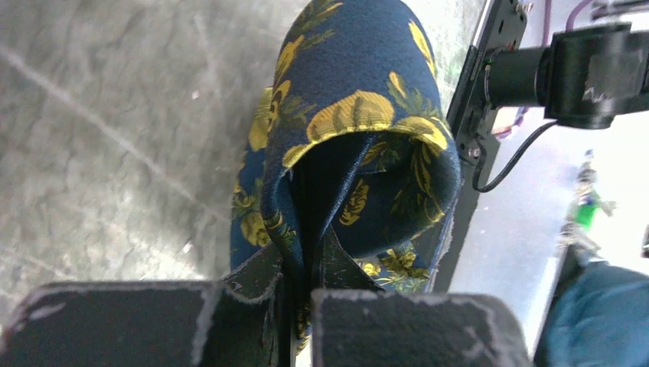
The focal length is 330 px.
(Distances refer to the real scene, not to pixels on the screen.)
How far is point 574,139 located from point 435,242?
0.432 m

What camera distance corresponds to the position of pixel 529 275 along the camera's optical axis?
23.94 inches

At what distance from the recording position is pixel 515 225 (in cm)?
52.1

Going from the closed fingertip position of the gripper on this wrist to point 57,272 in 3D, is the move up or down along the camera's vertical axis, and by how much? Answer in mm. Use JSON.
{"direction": "down", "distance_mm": 30}

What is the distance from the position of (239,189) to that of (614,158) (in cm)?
93.2

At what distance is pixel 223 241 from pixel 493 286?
457 millimetres

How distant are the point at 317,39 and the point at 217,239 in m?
0.167

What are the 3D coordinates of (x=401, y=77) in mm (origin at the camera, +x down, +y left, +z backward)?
(-30, -22, -92)

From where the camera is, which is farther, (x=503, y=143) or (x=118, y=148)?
(x=503, y=143)

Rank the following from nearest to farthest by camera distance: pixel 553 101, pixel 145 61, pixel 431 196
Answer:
pixel 431 196, pixel 145 61, pixel 553 101

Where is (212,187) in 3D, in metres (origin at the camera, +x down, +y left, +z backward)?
(0.001, 0.074, -0.219)

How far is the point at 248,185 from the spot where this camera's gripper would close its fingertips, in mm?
81

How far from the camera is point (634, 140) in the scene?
0.840 metres

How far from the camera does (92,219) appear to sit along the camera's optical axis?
0.596ft

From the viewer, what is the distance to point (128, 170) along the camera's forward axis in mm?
188

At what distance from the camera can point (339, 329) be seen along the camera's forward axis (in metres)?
0.031

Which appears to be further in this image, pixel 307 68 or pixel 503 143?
pixel 503 143

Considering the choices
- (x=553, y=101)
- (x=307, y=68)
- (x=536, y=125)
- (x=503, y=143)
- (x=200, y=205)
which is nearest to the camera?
(x=307, y=68)

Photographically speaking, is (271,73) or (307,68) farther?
(271,73)

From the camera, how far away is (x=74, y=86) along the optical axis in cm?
16.6

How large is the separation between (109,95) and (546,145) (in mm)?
601

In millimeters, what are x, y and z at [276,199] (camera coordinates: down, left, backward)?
(3, 12, -85)

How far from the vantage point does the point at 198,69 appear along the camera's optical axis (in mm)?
199

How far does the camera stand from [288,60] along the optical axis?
105 mm

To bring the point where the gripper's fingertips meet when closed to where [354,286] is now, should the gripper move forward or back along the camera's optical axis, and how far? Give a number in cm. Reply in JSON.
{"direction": "back", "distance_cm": 7.3}

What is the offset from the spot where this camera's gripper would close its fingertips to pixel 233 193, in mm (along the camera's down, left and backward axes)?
(-12, 56, -79)

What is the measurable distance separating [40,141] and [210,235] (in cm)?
10.5
